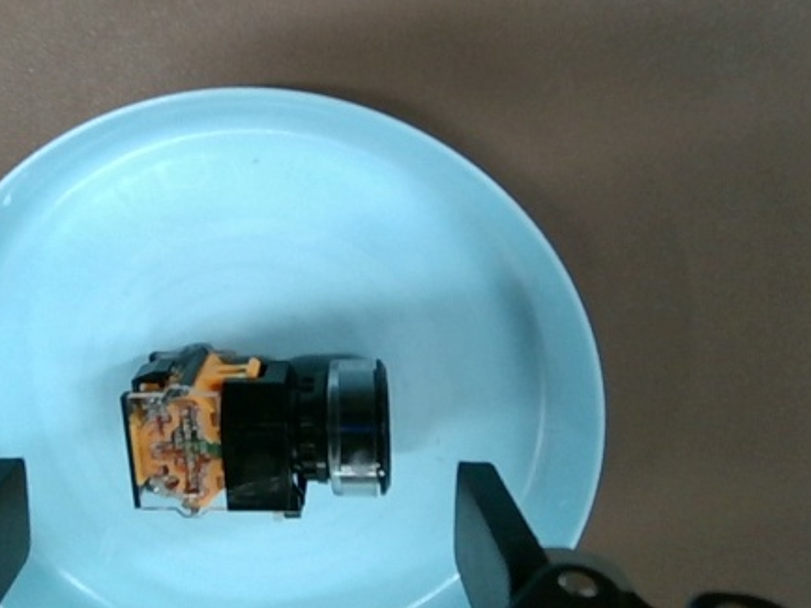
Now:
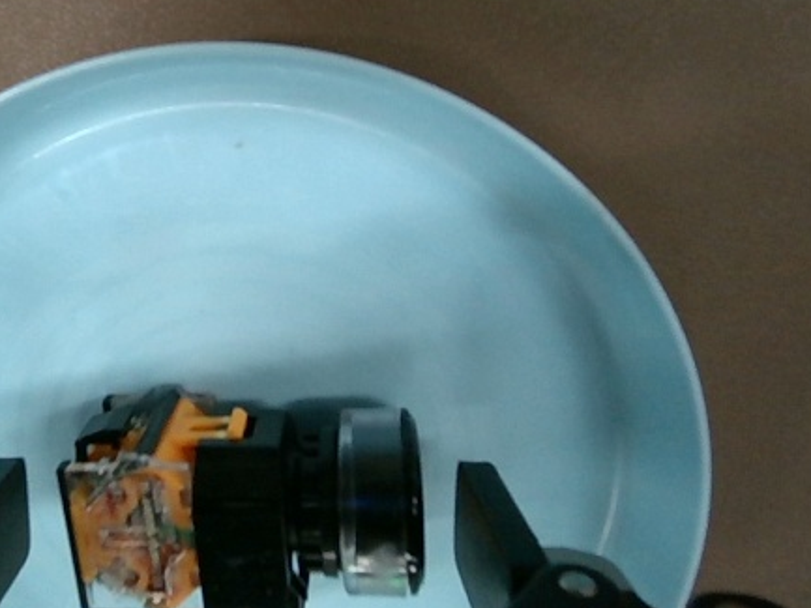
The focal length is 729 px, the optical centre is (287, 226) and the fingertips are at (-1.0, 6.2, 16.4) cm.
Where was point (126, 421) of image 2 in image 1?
[168, 368]
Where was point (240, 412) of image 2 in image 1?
[255, 361]
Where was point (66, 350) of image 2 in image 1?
[122, 316]
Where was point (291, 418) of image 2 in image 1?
[292, 367]
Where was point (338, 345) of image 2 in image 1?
[328, 312]
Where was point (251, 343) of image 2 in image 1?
[263, 310]
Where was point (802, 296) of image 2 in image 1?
[684, 280]
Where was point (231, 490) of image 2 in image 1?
[249, 415]
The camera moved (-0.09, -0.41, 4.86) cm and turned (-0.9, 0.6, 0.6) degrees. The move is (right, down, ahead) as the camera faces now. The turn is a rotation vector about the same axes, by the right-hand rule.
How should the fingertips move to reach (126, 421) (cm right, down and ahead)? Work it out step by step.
Same point in image 1: (168, 368)
Lens distortion: small
With the camera's turn undone = (168, 368) rotated by (0.9, -0.6, -0.6) degrees = (162, 358)
Shift in y = 358 - 421 = -63 px
Pixels from centre = 358 - 226 = 132 px
Depth = (focal length * move down - pixels from centre * move ahead) / shift = (729 * (-0.41) - 132 * 4.86) / (-63) = (-298.89 - 641.52) / (-63) = -940.41 / (-63) = 14.9 cm
Right of the camera = (x - centre x) * depth / focal length = (126 - 287) * 14.9 / 729 = -3.3 cm
Down from the camera = (y - centre y) * depth / focal length = (421 - 226) * 14.9 / 729 = 4.0 cm
From the fingertips = (right, down, depth) - fingertips = (-3.3, 4.0, 14.9) - (-1.0, 6.2, 16.4) = (-2.3, -2.2, -1.5) cm
Between the fingers? no
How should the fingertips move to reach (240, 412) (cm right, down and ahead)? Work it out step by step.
Same point in image 1: (255, 361)
Lens distortion: small
With the camera's turn undone = (255, 361) rotated by (0.9, -0.6, -0.6) degrees = (249, 350)
Shift in y = 350 - 412 = -62 px
Pixels from centre = 350 - 226 = 124 px
Depth = (focal length * move down - pixels from centre * move ahead) / shift = (729 * (-0.41) - 124 * 4.86) / (-62) = (-298.89 - 602.64) / (-62) = -901.53 / (-62) = 14.5 cm
Right of the camera = (x - centre x) * depth / focal length = (240 - 287) * 14.5 / 729 = -0.9 cm
Down from the camera = (y - centre y) * depth / focal length = (412 - 226) * 14.5 / 729 = 3.7 cm
From the fingertips = (right, down, depth) - fingertips = (-0.9, 3.7, 14.5) - (-1.0, 6.2, 16.4) = (0.1, -2.5, -1.9) cm
Between the fingers? no
